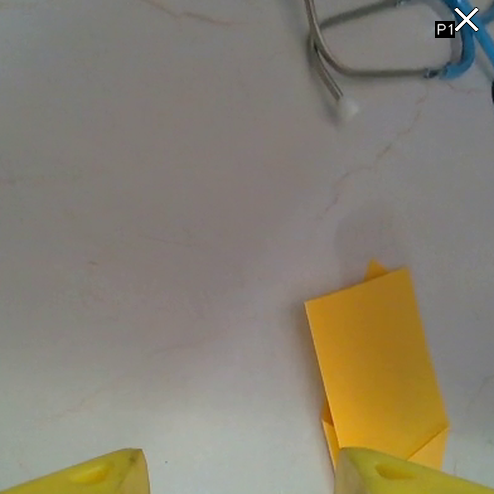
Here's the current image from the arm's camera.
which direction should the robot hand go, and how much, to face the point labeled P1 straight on Right: 6.6 in / up: 3.7 in.
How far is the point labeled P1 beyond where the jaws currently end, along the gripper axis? About 13.6 in.
